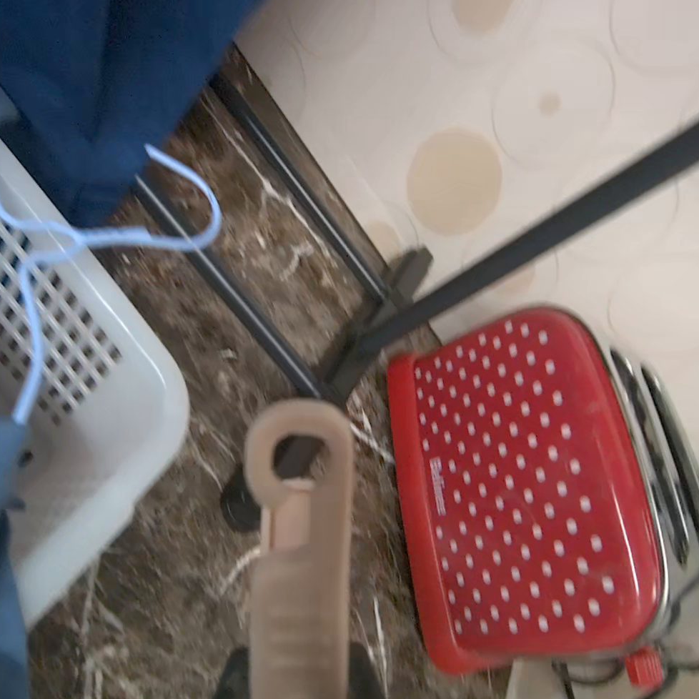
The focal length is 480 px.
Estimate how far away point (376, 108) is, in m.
0.54
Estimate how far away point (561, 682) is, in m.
0.51
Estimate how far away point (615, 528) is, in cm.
31.0
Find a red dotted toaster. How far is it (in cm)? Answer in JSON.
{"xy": [554, 505], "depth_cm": 33.9}
